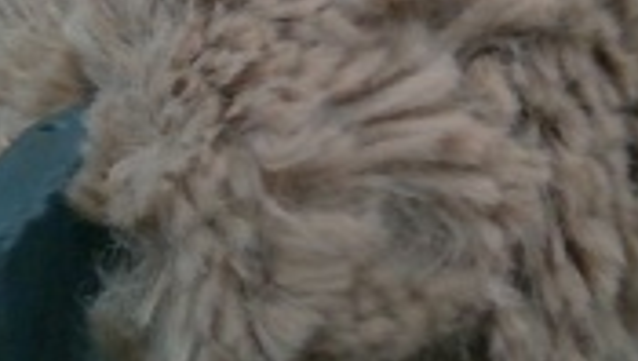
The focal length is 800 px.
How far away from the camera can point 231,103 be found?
0.07 metres

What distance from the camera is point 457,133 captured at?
0.07m

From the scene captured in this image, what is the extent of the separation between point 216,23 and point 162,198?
0.057 ft

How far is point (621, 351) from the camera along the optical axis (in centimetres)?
7.2

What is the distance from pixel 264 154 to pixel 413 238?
1.5 centimetres

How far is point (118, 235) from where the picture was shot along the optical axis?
78mm

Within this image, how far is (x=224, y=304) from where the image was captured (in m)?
0.07

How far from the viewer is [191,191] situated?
0.244 feet

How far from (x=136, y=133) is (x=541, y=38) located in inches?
1.57

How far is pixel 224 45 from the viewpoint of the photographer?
0.07 metres

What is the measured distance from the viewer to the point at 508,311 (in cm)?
7.0

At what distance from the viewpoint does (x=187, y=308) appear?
74 mm

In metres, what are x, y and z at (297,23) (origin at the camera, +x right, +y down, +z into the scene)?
(-0.002, -0.015, 0.073)

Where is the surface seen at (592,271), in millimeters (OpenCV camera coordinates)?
(24, 8, 71)

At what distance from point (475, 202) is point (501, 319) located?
10 mm

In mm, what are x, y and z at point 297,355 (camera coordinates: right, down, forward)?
(-2, 15, 72)
